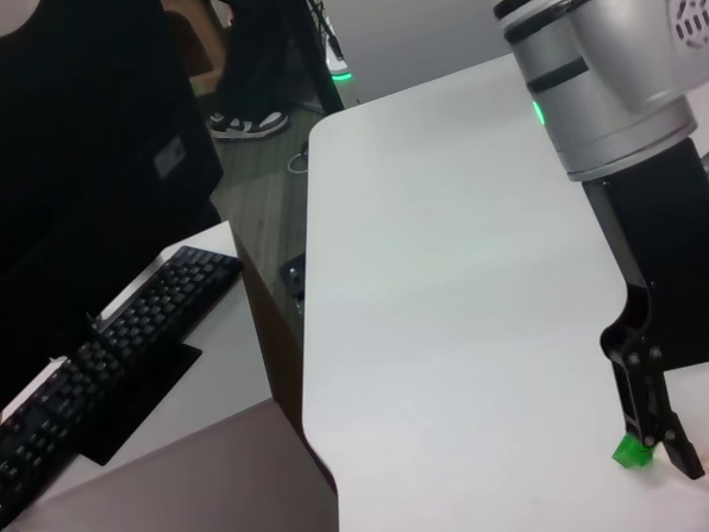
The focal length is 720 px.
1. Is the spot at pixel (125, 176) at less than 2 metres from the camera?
yes
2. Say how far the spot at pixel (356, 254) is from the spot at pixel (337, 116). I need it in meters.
roughly 0.216 metres
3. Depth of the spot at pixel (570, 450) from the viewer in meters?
roughly 0.392 metres
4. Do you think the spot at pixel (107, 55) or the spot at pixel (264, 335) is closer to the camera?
the spot at pixel (107, 55)
